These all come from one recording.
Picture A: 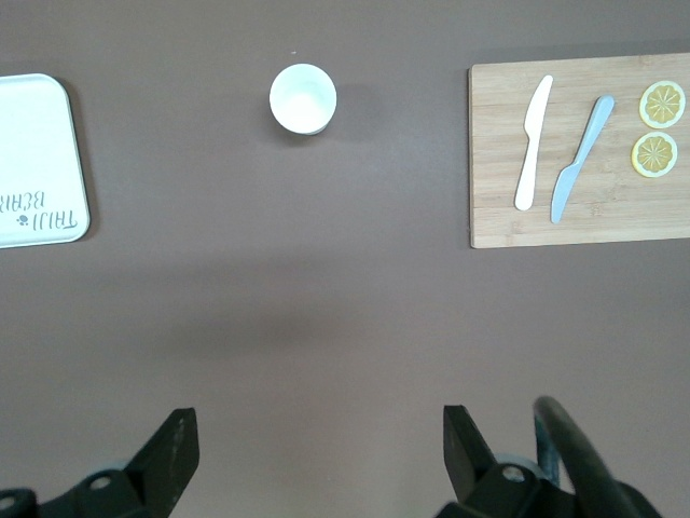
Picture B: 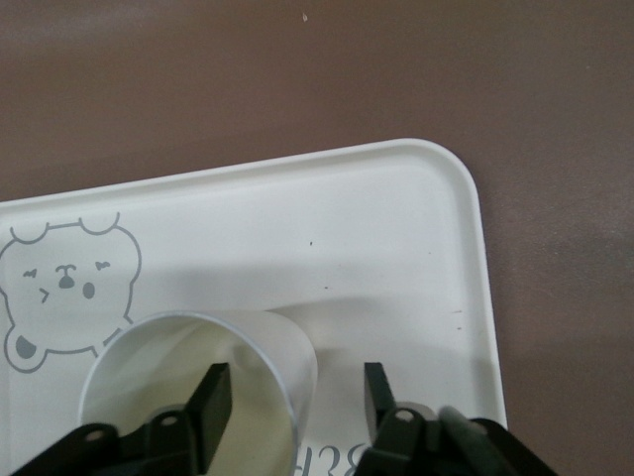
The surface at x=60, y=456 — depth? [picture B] approx. 97 millimeters
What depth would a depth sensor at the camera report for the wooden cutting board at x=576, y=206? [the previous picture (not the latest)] approx. 564 millimeters
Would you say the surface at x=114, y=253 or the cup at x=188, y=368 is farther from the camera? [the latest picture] the surface at x=114, y=253
